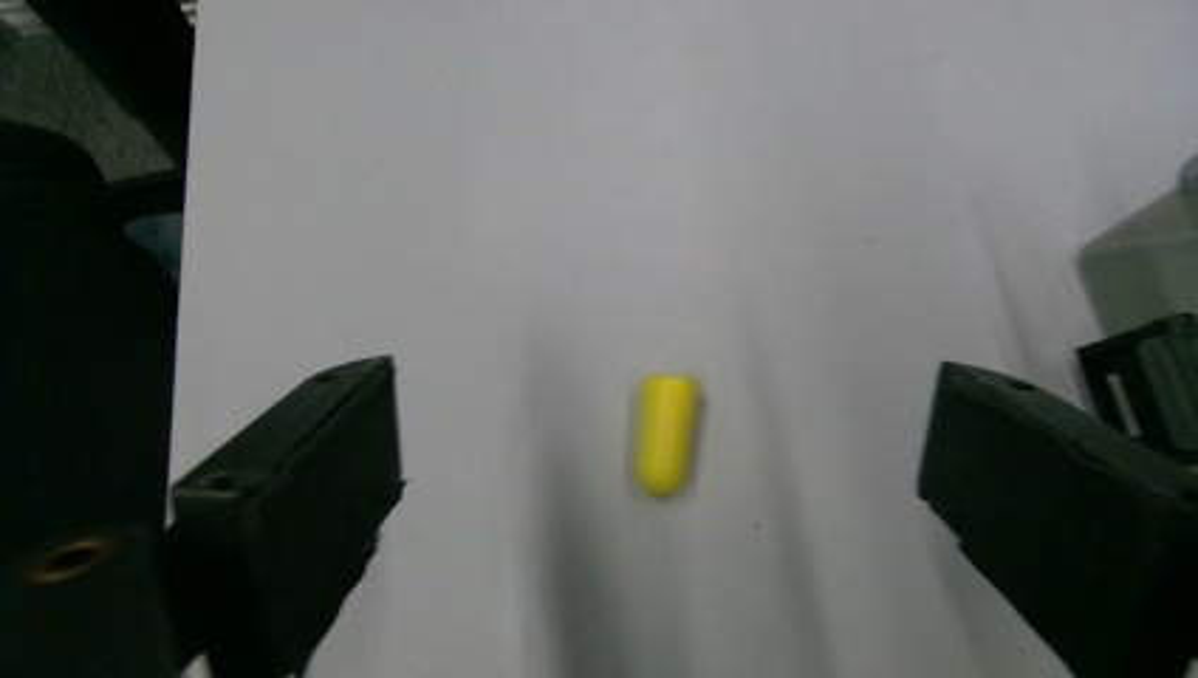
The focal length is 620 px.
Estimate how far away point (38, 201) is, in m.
0.176
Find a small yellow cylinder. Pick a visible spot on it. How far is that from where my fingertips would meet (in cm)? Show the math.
Where the fingertips would meet: pixel (646, 374), depth ~ 11.2 cm
Small yellow cylinder: pixel (668, 388), depth ~ 13.0 cm
Forward = object depth - fingertip depth = 13.0 - 11.2 = 1.8 cm
Right of the fingertips ~ 0.6 cm
Down from the fingertips ~ 0.4 cm
Total distance = sqrt(forward**2 + right**2 + down**2) = sqrt(1.8**2 + 0.6**2 + 0.4**2) = 1.9 cm
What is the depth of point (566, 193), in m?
0.158
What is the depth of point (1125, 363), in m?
0.120
